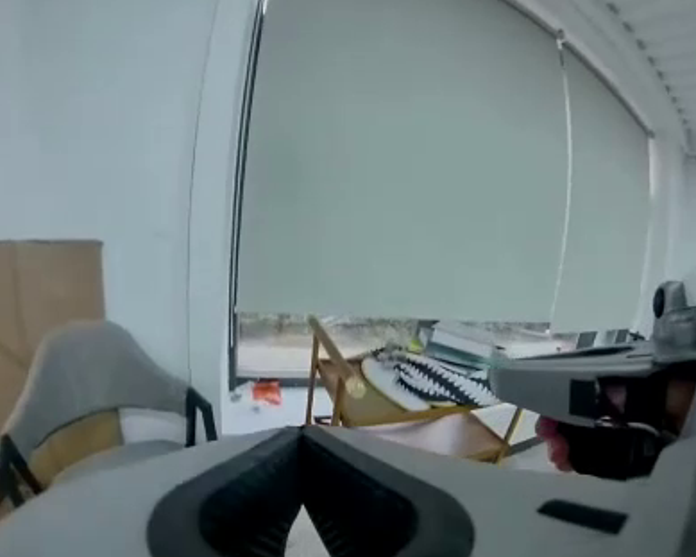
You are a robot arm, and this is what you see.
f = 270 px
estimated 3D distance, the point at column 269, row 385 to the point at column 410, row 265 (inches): 31
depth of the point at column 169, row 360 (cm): 69
